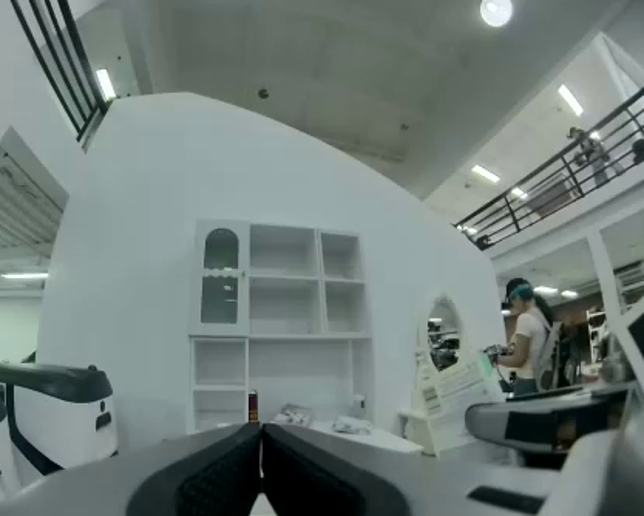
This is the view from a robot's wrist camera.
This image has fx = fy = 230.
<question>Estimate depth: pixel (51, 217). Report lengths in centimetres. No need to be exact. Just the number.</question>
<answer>145</answer>
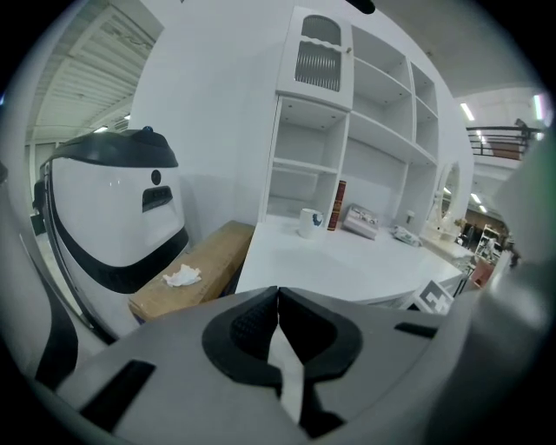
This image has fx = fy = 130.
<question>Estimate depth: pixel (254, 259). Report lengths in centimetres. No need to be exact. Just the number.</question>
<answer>30</answer>
